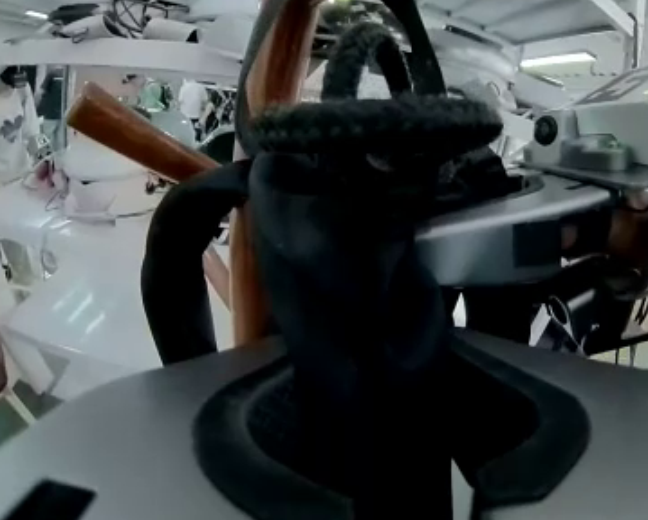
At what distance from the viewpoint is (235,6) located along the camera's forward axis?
0.424m

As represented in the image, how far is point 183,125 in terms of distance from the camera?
0.832 meters

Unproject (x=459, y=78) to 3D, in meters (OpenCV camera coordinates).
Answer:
(0.318, -0.439, 0.509)

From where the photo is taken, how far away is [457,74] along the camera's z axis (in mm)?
511

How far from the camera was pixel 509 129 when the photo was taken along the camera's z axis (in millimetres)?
459

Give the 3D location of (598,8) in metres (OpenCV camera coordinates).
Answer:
(0.707, -0.648, 0.283)

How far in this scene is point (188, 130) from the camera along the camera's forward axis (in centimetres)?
85.5

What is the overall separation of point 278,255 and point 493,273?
0.084 meters

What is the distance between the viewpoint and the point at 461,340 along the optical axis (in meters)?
0.082

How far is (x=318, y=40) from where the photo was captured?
512mm

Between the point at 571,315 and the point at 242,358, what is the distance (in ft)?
0.534

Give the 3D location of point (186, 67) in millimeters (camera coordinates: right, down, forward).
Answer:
(-256, -311, 390)

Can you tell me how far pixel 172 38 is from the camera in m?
0.381

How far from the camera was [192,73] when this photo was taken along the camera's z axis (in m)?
0.412
